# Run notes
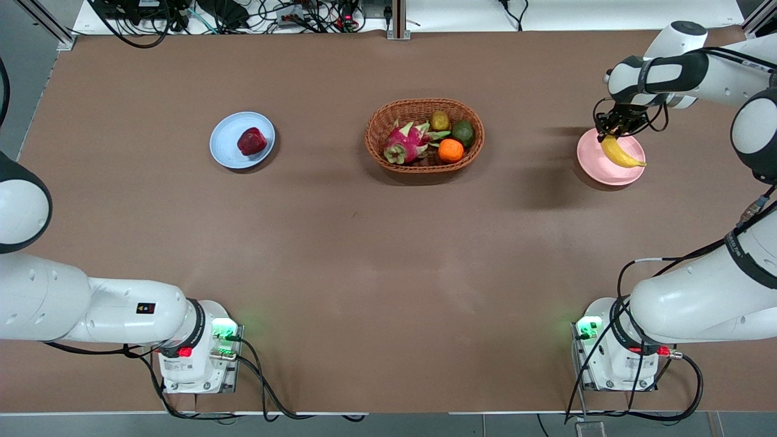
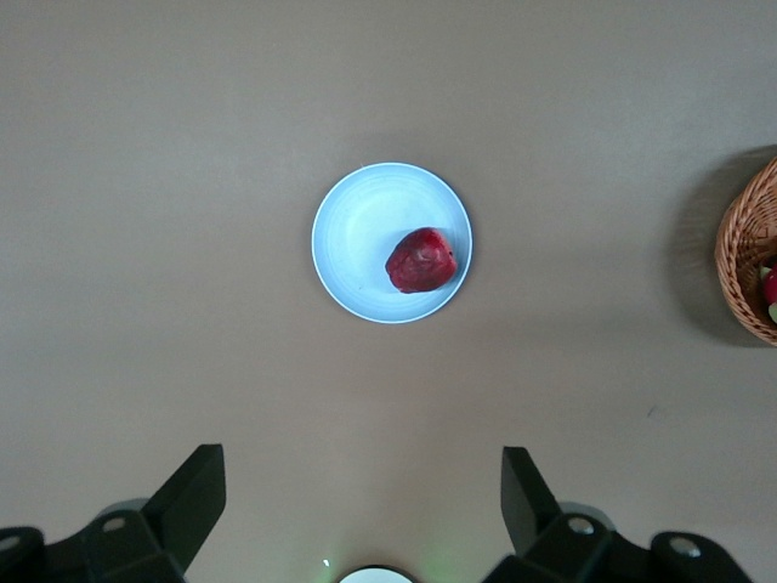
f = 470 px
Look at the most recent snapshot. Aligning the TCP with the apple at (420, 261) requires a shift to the right.
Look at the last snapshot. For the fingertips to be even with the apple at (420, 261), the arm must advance 384mm.
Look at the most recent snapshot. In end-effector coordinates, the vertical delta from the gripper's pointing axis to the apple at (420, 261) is 69mm up.
